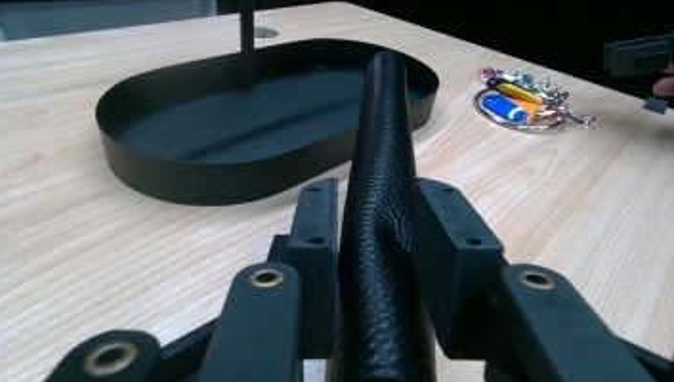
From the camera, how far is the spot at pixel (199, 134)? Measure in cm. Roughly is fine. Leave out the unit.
31

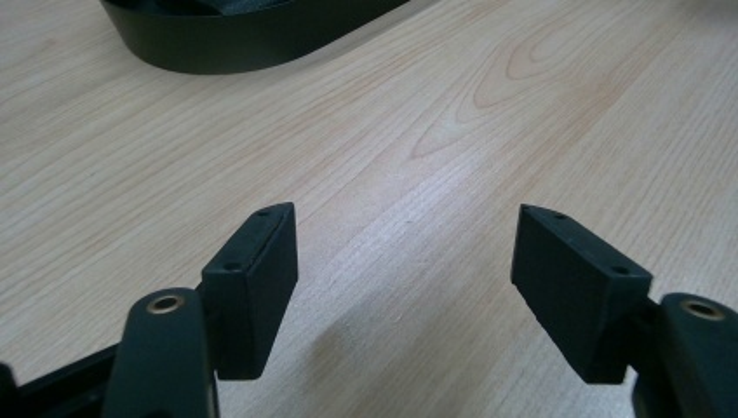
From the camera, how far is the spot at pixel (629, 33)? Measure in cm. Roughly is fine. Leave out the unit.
21

